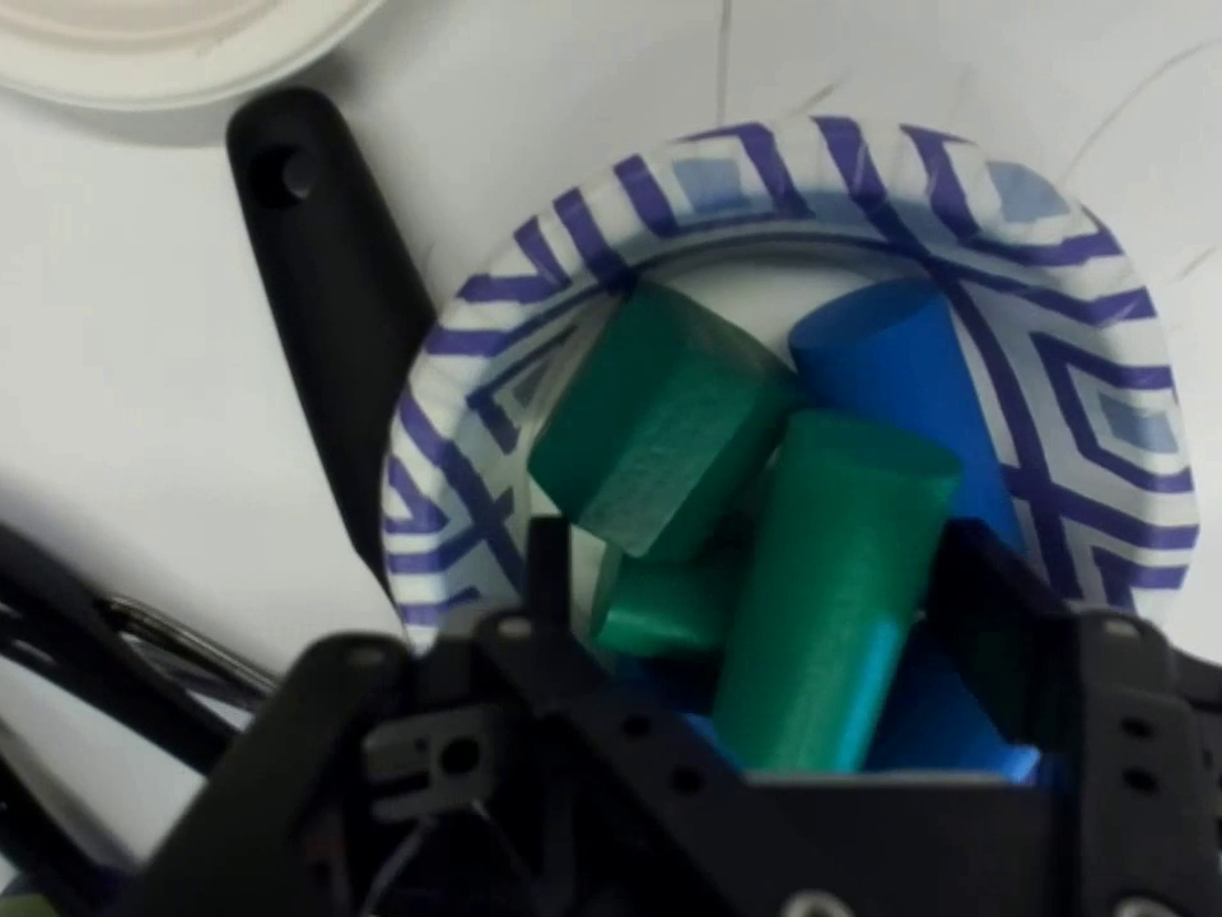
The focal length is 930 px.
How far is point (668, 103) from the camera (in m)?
0.186
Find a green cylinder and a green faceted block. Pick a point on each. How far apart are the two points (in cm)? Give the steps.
Green cylinder: pixel (862, 479), depth ≈ 15.4 cm
Green faceted block: pixel (658, 437), depth ≈ 16.6 cm
Gap across the image ≈ 3.3 cm
Depth gap = 16.6 - 15.4 = 1.2 cm
Distance = √(gap across the image² + depth gap²) = √(3.3² + 1.2²) = 3.5 cm
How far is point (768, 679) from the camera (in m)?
0.167
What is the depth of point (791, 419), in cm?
17.0
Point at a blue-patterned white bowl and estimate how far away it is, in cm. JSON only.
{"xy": [840, 189], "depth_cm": 15.2}
